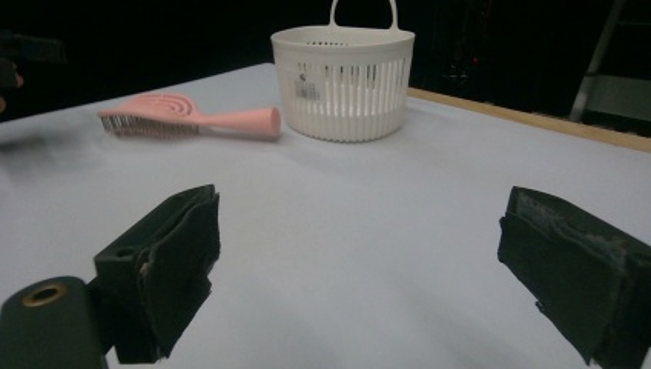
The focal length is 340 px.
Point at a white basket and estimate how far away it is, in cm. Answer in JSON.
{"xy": [343, 65], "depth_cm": 31.3}
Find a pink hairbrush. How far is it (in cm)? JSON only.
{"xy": [163, 116], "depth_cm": 37.7}
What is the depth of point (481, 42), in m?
1.875
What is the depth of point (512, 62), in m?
1.648
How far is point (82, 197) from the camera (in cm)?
29.4
